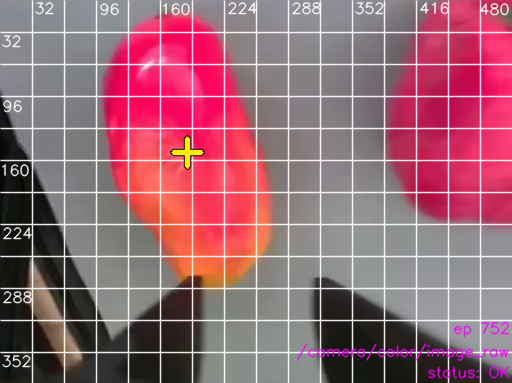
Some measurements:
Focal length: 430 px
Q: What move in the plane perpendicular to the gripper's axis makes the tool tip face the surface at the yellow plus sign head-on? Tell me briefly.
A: Translate 0.022 metres left and 0.028 metres up.
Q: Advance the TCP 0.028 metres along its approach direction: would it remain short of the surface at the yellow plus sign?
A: yep
